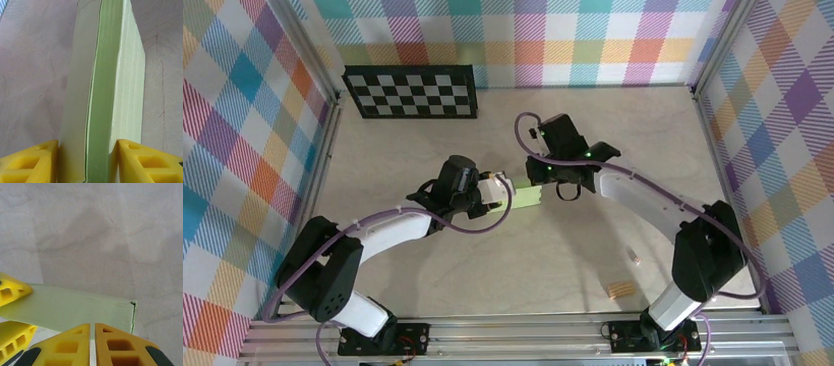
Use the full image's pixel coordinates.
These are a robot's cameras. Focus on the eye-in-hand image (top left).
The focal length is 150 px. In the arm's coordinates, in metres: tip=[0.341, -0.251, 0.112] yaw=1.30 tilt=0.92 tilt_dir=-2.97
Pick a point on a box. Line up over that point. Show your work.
Box: at (104, 95)
Where the gripper would land: (87, 148)
Error right in the image ≈ 0.020 m
Error up in the image ≈ 0.026 m
Image right, in the arm's axes = (cos(yaw), sin(yaw)) = (cos(1.30), sin(1.30)) = (0.267, 0.964)
Image up, in the arm's axes = (-sin(yaw), cos(yaw)) = (-0.964, 0.267)
Move = error right * image right + error up * image up = 0.020 * (0.267, 0.964) + 0.026 * (-0.964, 0.267) = (-0.020, 0.026) m
New position = tip + move = (0.341, -0.251) + (-0.020, 0.026) = (0.321, -0.225) m
Length of the move = sqrt((-0.020)^2 + 0.026^2) = 0.033 m
Lined up to begin with (within 0.02 m)? 0.033 >= 0.02, so no
